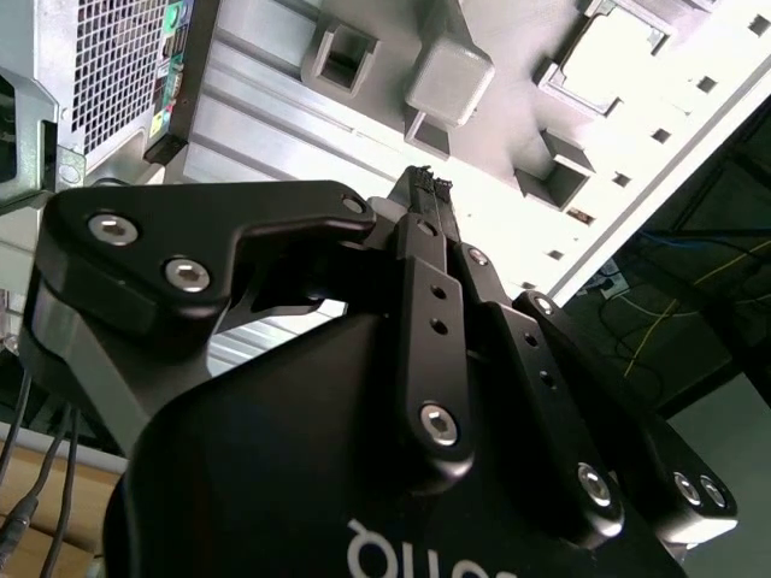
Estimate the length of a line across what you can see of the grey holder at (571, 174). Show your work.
Actual size ≈ 4.6 cm
Edge pixels: (535, 198), (575, 145)
Size in pixels = √((575 − 535)² + (198 − 145)²) = 66 px
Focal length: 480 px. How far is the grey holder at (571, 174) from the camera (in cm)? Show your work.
Depth = focal length × actual size / size in pixels = 480 × 4.6 / 66 = 33.5 cm
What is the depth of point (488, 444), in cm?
8.3
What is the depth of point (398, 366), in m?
0.08
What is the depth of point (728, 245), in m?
1.29
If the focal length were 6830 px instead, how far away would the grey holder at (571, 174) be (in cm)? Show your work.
Depth = focal length × actual size / size in pixels = 6830 × 4.6 / 66 = 476.0 cm
